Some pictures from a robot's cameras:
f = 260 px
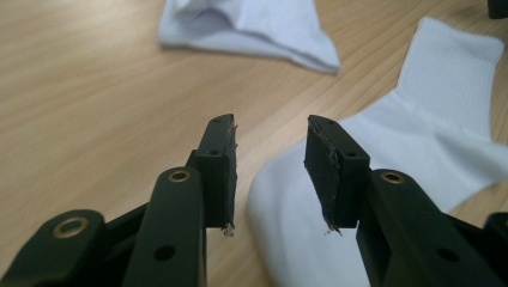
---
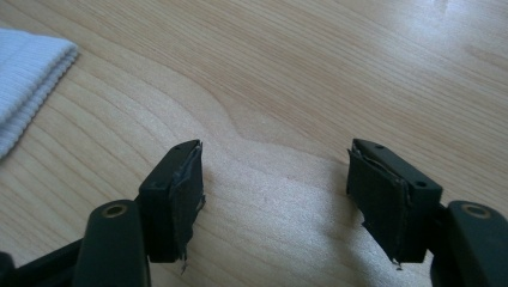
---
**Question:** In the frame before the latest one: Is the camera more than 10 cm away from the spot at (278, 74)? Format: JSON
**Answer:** {"estimate": true}

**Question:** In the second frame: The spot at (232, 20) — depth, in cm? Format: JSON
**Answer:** {"estimate_cm": 14.8}

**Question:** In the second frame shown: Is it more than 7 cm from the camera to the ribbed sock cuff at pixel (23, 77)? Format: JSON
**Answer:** {"estimate": true}

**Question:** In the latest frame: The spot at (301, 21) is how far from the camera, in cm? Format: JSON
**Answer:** {"estimate_cm": 14.7}

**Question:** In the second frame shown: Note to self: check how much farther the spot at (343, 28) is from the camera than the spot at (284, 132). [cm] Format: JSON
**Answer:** {"estimate_cm": 2.6}

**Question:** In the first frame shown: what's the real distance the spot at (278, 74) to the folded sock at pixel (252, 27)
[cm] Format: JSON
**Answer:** {"estimate_cm": 4.2}

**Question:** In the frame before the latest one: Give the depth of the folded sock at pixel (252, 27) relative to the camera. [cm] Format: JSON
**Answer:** {"estimate_cm": 19.7}

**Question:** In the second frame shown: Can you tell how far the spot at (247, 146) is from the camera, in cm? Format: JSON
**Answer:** {"estimate_cm": 11.7}

